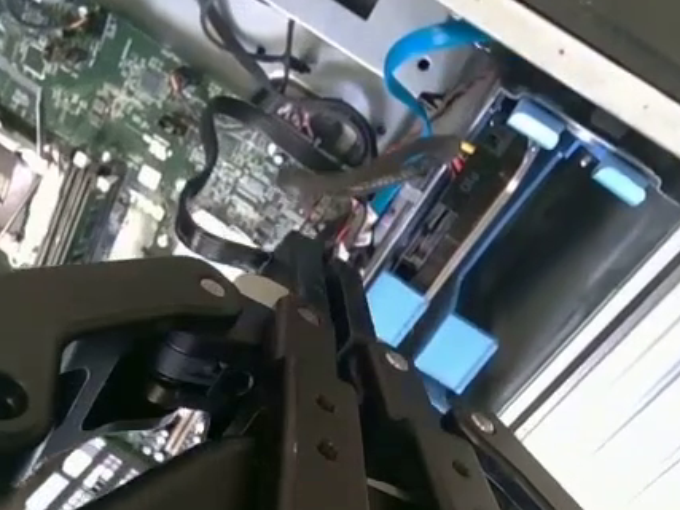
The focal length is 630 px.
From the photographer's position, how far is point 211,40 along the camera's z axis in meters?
0.37

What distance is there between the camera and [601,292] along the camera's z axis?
8.77 inches

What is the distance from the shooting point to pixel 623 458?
40.6 cm

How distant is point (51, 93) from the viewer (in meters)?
0.39

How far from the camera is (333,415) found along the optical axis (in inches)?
3.54

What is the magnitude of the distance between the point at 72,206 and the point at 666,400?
386 mm

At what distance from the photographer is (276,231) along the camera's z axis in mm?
385

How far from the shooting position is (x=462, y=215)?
0.722ft

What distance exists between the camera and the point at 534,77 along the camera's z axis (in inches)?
8.10

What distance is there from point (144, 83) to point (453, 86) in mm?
201

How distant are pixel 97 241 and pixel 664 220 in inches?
13.37

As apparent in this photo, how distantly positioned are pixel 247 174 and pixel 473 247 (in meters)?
0.18

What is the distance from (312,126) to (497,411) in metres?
0.19

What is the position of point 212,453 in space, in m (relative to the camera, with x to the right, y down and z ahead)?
(-0.017, 0.026, 0.081)

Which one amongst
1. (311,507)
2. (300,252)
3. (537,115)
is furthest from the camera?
(537,115)

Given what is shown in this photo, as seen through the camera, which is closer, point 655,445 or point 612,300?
point 612,300

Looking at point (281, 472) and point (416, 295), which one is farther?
point (416, 295)

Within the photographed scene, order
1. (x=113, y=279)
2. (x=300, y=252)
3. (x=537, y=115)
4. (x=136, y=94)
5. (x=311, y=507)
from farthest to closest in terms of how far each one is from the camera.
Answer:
(x=136, y=94)
(x=537, y=115)
(x=300, y=252)
(x=113, y=279)
(x=311, y=507)

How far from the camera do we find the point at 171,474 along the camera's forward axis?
7.5 cm

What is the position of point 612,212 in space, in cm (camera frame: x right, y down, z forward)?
(11.0, -1.7, 26.5)

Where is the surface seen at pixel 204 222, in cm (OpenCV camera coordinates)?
(-8.4, -2.0, 39.0)

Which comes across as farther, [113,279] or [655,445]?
[655,445]

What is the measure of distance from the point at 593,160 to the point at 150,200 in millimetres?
270
